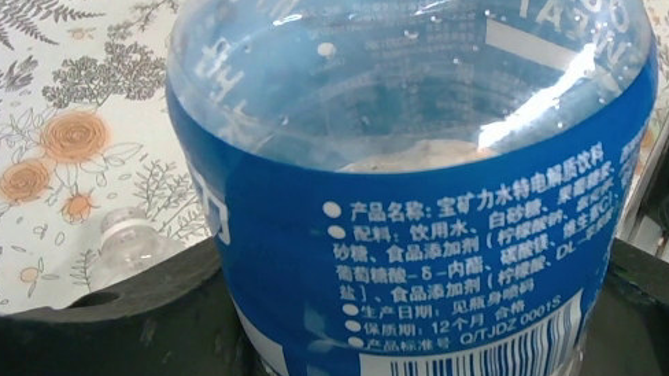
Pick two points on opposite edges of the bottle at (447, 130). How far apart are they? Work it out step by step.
Actual span ≈ 5.9 cm
Edge pixels: (176, 130), (643, 130)
Apparent span = 643 - 176 = 467 px
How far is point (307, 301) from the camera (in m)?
0.065
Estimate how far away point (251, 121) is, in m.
0.061
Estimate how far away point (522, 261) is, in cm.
6.4
